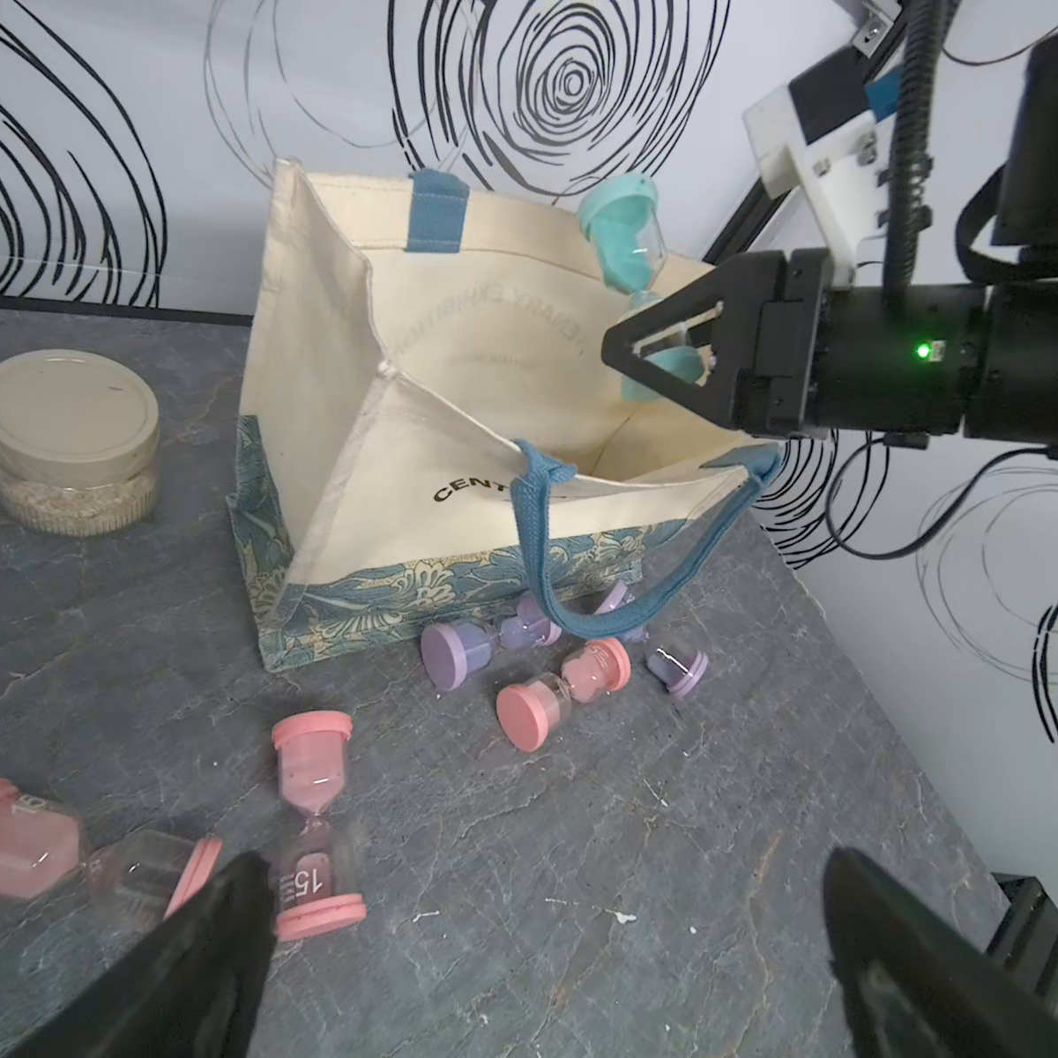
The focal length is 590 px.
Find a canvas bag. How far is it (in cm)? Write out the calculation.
Location: (436, 302)
Endpoints: (240, 413), (773, 451)
Size in the image = √((773 - 240)² + (451 - 413)²) = 534 px
True size ≈ 31.9 cm
Depth = focal length × true size / size in the image = 590 × 31.9 / 534 = 35.2 cm
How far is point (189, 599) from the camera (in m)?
0.37
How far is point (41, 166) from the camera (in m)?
0.40
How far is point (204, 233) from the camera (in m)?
0.48
